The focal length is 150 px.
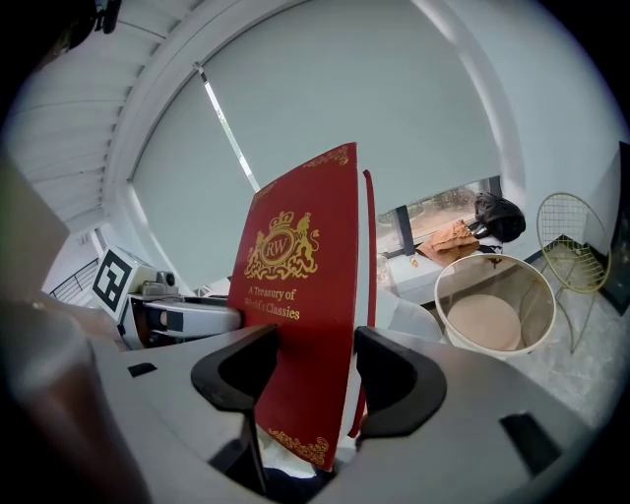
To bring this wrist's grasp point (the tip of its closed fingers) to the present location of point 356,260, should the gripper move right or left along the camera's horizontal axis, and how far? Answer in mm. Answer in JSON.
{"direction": "right", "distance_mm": 36}

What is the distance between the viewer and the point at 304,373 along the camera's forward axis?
9.4 centimetres

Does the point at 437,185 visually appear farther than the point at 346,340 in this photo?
Yes

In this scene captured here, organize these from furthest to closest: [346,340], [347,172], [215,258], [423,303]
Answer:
[215,258] → [423,303] → [347,172] → [346,340]

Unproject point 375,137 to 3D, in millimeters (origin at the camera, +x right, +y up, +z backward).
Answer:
(348, 665, -690)

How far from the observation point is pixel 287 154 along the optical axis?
810 mm

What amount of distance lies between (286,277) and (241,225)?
113.9cm

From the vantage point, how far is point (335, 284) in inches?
3.96

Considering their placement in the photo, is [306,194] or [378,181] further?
[378,181]

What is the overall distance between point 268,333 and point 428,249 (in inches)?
44.55

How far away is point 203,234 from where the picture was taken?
1.199 metres

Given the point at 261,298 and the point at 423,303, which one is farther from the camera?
the point at 423,303

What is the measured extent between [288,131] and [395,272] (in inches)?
44.68

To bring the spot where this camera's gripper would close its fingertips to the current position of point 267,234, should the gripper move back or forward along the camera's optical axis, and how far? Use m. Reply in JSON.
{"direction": "forward", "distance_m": 0.035}

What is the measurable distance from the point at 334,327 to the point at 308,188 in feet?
0.382

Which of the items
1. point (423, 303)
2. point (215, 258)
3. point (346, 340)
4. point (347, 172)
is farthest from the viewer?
point (215, 258)

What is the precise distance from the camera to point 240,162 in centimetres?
86.9

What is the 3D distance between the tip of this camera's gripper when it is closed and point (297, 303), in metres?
0.016

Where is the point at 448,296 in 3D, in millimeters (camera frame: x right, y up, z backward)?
(791, -257, -688)

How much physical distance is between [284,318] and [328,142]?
3.125ft

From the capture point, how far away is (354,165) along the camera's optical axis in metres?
0.120

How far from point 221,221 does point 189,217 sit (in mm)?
426

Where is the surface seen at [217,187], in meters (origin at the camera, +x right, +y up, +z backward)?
(-0.755, 0.510, -0.975)

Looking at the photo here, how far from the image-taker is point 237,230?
1.114m

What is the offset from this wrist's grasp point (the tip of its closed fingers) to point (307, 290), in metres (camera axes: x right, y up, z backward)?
(0.002, 0.025, -0.002)

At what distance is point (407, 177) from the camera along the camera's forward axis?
754 millimetres

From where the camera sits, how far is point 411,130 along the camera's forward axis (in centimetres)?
62.4
